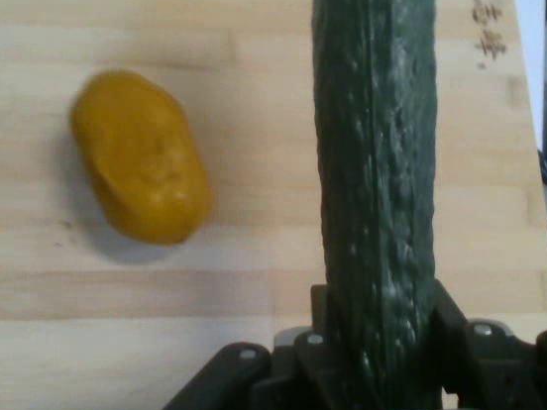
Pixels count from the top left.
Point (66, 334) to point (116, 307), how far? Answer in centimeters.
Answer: 2.6 centimetres
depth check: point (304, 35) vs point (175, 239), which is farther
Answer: Point (304, 35)
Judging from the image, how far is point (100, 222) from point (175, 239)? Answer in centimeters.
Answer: 5.2 centimetres
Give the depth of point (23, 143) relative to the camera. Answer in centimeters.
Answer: 32.1 centimetres
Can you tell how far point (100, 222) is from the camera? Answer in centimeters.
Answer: 31.5 centimetres
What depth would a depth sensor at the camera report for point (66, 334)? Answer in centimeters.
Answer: 29.6 centimetres
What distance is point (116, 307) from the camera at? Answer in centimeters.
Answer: 30.3 centimetres
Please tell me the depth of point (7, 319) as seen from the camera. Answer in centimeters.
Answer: 29.5 centimetres
